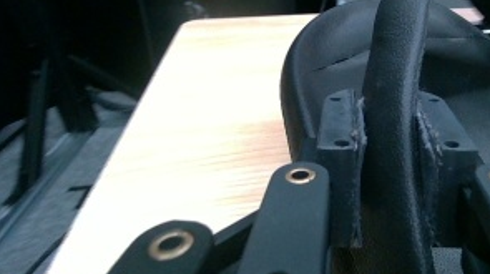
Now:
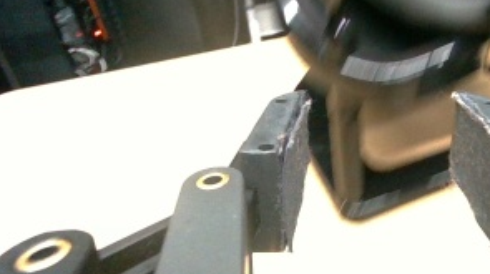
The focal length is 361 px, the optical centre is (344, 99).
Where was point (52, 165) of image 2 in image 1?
[248, 70]
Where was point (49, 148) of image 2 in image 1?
[241, 59]
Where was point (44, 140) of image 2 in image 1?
[235, 53]
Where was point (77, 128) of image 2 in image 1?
[256, 50]
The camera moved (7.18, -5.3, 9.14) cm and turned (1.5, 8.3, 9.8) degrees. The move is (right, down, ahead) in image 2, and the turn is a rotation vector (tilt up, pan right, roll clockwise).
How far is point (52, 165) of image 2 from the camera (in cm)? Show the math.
Same point in image 1: (248, 70)
Lens distortion: small
With the camera's turn undone = (248, 70) rotated by (-1.5, -8.3, -9.8) degrees = (187, 100)
Disparity in x = 187 - 52 = 135 px
Pixels from centre = 187 - 344 = -157 px
Depth = (focal length * move right - pixels from centre * move ahead) / disparity = (361 * 7.18 - (-157) * 9.14) / 135 = (2591.98 - (-1434.98)) / 135 = 4026.96 / 135 = 29.8 cm
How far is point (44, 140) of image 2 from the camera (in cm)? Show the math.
Same point in image 1: (235, 53)
Lens distortion: small
With the camera's turn undone = (235, 53) rotated by (-1.5, -8.3, -9.8) degrees = (170, 85)
Disparity in x = 170 - 44 = 126 px
Pixels from centre = 170 - 344 = -174 px
Depth = (focal length * move right - pixels from centre * move ahead) / disparity = (361 * 7.18 - (-174) * 9.14) / 126 = (2591.98 - (-1590.36)) / 126 = 4182.34 / 126 = 33.2 cm
